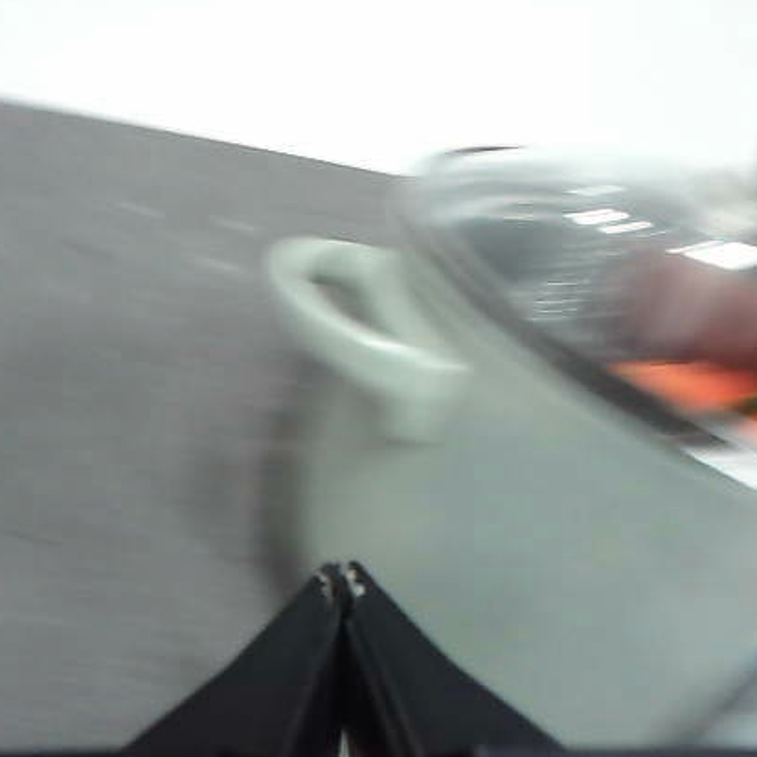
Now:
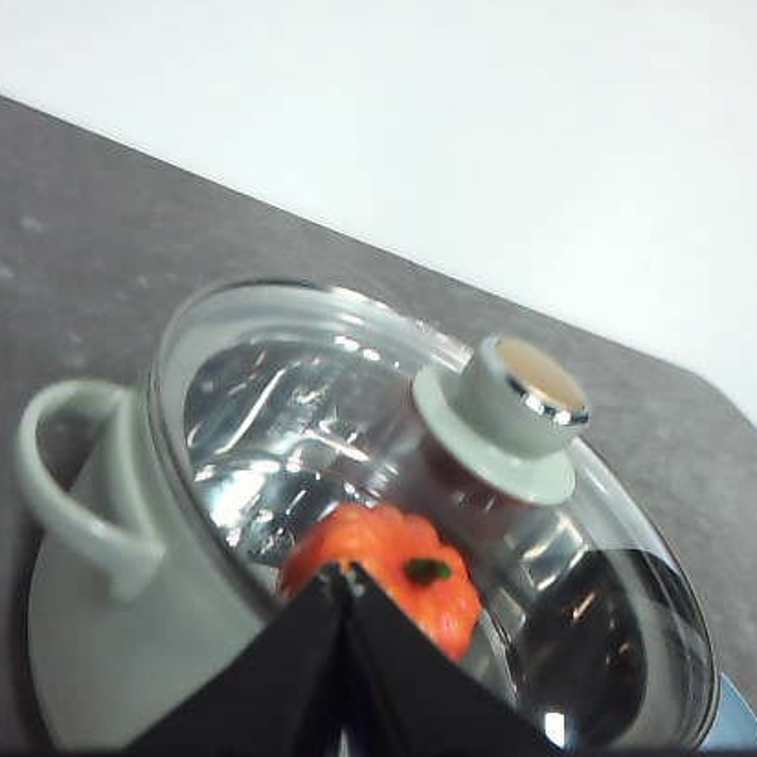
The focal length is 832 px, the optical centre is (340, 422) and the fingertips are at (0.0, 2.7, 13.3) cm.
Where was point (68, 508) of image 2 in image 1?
[338, 324]
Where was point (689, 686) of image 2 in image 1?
out of view
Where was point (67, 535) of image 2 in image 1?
[339, 358]
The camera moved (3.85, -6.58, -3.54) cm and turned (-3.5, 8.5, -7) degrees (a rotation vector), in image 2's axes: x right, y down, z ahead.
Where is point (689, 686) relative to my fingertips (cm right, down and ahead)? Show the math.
Match in image 1: out of view, so can't triangulate
Depth ≈ 31.2 cm
Right of the camera = (x - centre x) * depth / focal length = (689 - 340) * 31.2 / 832 = 13.1 cm
Down from the camera = (y - centre y) * depth / focal length = (686 - 422) * 31.2 / 832 = 9.9 cm
From the fingertips = (right, down, depth) - fingertips = (13.1, 9.9, 31.2) - (0.0, 2.7, 13.3) = (13.1, 7.2, 17.9) cm
Would the fingertips close on that exact spot? no
